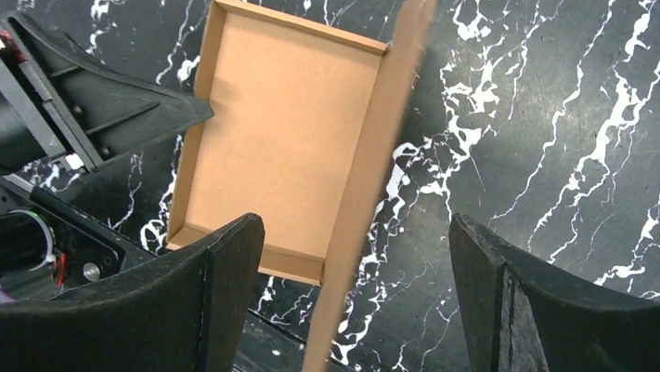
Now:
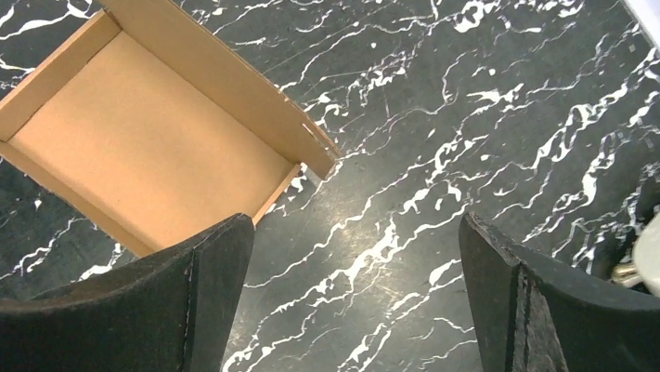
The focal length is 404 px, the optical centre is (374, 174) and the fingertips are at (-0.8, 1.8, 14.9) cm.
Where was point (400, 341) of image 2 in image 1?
out of view
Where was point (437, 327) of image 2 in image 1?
out of view
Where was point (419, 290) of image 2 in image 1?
out of view
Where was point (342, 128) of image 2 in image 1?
[506, 9]
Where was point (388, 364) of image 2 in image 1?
out of view
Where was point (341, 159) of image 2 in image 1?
[522, 43]
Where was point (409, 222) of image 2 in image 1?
[642, 64]
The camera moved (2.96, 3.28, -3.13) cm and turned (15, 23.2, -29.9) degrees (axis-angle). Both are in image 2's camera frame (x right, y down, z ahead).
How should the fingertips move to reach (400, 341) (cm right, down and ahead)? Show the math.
In image 1: out of view, so can't triangulate
Estimated depth ≈ 36.5 cm
Right of the camera = (x - centre x) × depth / focal length = (400 - 374) × 36.5 / 404 = 2.3 cm
Down from the camera = (y - centre y) × depth / focal length = (341 - 174) × 36.5 / 404 = 15.1 cm
Offset = (right, down, depth) - fingertips = (2.3, 15.1, 36.5) - (-0.8, 1.8, 14.9) = (3.1, 13.3, 21.6) cm
Between the fingers? no
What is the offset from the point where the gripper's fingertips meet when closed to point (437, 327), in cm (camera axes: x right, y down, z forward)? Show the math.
In image 1: out of view, so can't triangulate
Estimated depth ≈ 37.3 cm
Right of the camera = (x - centre x) × depth / focal length = (437 - 374) × 37.3 / 404 = 5.8 cm
Down from the camera = (y - centre y) × depth / focal length = (327 - 174) × 37.3 / 404 = 14.1 cm
Offset = (right, down, depth) - fingertips = (5.8, 14.1, 37.3) - (-0.8, 1.8, 14.9) = (6.6, 12.3, 22.4) cm
Between the fingers? no
